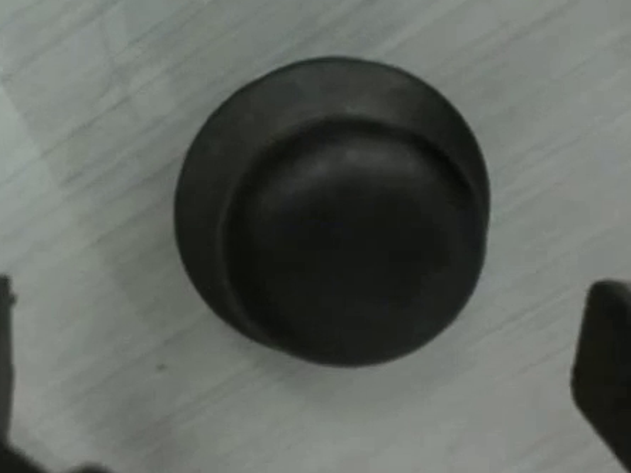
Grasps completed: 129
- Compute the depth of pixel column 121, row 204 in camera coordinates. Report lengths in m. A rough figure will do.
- Roughly 0.24 m.
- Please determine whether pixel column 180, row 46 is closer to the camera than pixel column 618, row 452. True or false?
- False.
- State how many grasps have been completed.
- 129 grasps
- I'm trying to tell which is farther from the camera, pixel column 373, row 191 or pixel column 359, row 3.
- Pixel column 359, row 3.
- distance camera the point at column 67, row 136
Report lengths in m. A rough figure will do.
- Roughly 0.23 m.
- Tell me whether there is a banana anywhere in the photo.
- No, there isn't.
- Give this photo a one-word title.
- Roundness
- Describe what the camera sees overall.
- A round, black object with a wide base and a smooth, rounded top rests on a pale surface with faint diagonal streaks. Dark parts, probably the gripper's fingers, show at the lower left and right edges. The picture is slightly blurry and has muted colours.
